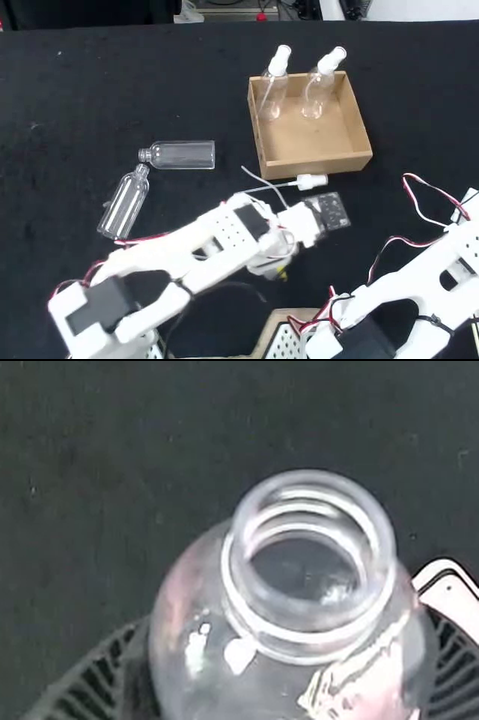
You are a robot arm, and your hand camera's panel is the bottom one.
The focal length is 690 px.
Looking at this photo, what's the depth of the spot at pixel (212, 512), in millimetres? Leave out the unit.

249

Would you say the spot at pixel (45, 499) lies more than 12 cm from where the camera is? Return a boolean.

True

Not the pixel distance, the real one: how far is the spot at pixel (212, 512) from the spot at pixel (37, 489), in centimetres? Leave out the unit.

6.1

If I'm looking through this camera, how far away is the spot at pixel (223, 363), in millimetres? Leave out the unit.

260

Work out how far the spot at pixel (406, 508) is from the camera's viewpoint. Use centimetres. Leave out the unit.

25.8

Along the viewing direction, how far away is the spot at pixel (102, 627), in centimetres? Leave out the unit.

23.7

